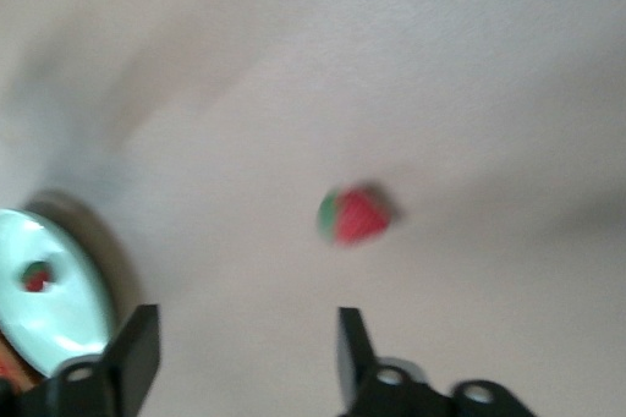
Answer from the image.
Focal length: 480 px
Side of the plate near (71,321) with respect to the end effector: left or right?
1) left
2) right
1
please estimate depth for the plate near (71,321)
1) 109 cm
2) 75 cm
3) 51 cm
3
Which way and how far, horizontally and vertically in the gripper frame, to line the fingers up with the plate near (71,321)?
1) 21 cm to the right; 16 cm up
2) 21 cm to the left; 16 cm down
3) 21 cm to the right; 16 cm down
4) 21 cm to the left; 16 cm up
2
